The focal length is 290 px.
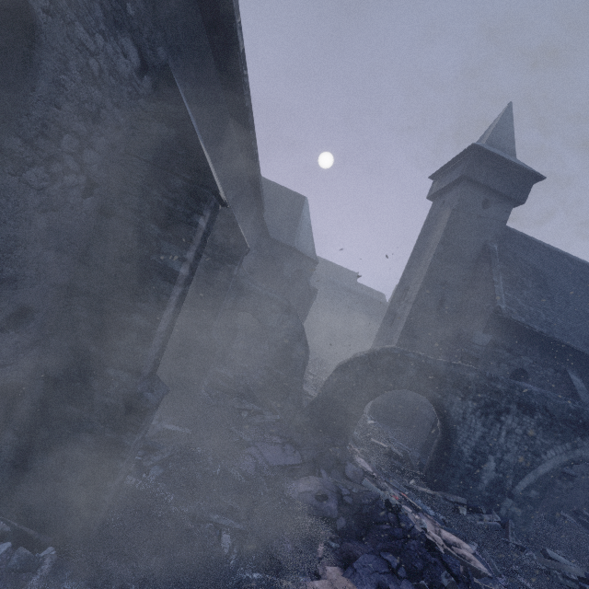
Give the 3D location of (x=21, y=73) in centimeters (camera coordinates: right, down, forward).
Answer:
(-214, -173, 231)

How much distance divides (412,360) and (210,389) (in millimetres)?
6818

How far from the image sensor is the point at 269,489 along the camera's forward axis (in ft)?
20.3

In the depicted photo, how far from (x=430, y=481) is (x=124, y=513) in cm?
906

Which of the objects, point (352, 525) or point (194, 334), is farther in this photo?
point (194, 334)

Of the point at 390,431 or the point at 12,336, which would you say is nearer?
the point at 12,336

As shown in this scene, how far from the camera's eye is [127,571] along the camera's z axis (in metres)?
3.62

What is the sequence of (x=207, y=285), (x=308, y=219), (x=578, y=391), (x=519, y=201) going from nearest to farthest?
(x=207, y=285) < (x=578, y=391) < (x=519, y=201) < (x=308, y=219)

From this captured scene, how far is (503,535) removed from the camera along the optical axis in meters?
8.60

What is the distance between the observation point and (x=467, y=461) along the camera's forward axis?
923 centimetres

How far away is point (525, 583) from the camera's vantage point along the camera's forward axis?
6.62 metres

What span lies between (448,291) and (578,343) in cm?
569

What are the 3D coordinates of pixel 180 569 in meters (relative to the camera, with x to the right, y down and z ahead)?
(-1.50, 3.62, 3.88)

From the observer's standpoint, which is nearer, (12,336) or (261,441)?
(12,336)

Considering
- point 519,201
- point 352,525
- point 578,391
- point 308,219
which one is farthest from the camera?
point 308,219

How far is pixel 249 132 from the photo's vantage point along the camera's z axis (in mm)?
6336

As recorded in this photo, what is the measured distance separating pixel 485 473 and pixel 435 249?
34.3ft

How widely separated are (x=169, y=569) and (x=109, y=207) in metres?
4.74

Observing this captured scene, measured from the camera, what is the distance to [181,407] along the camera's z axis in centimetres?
751

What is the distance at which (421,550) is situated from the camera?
5.51 metres

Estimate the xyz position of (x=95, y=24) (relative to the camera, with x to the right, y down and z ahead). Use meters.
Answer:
(-1.80, -2.44, 2.66)

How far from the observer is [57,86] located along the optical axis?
2.57 metres

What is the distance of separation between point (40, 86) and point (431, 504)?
11826 millimetres
